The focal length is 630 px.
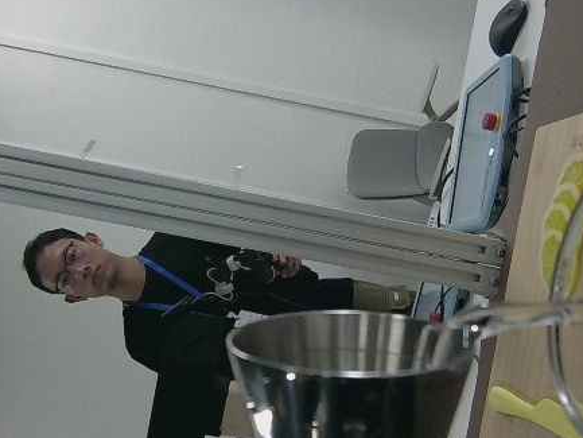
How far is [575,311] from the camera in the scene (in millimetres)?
141

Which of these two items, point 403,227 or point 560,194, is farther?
point 403,227

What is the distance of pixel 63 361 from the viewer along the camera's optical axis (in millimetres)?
2543

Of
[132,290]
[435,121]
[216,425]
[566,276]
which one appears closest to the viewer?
[566,276]

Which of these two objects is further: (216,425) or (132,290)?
(132,290)

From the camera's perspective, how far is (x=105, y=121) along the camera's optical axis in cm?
259.3

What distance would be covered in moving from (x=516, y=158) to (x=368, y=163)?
126.3 cm

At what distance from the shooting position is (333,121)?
2.627 metres

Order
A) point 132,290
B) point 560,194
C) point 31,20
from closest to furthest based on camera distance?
point 560,194, point 132,290, point 31,20

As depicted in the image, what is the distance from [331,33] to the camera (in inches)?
103.98

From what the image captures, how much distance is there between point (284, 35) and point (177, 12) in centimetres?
45.7

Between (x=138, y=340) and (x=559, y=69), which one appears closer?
(x=559, y=69)

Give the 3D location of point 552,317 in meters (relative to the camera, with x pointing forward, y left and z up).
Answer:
(0.145, -0.061, -0.023)

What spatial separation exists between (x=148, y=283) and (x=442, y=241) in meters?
1.258

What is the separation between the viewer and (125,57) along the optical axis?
102.59 inches

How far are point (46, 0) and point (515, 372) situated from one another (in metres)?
2.587

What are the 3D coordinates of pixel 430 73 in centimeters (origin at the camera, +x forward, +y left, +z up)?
(265.1, -58.5, 61.3)

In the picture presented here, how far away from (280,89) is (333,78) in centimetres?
22.5

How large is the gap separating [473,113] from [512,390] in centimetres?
72.4

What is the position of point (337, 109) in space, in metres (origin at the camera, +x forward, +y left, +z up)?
(2.625, -0.191, 0.455)

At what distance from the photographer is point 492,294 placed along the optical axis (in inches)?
27.18

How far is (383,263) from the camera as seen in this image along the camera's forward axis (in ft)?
2.259

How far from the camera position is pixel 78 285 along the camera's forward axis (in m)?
1.679
